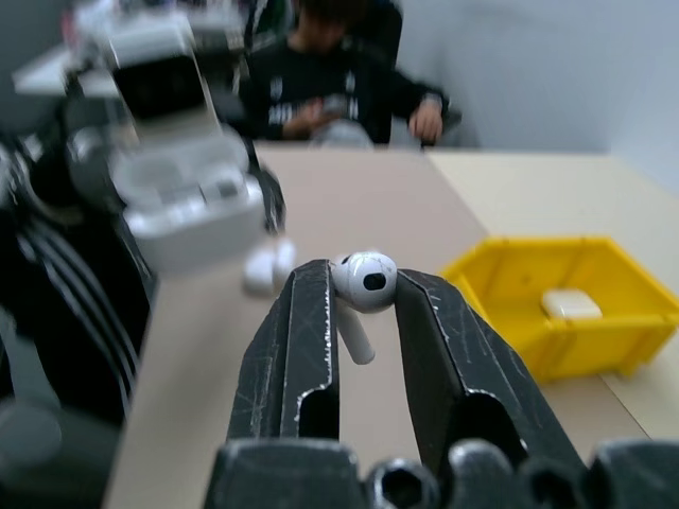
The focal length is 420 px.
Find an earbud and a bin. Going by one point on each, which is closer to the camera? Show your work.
Earbud: at (364, 278), depth: about 9.3 cm
Bin: at (503, 276), depth: about 38.6 cm
Compare the depths: 9.3 < 38.6
Answer: earbud
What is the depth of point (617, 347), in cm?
32.1
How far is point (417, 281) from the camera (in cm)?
8.3
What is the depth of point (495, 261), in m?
0.375
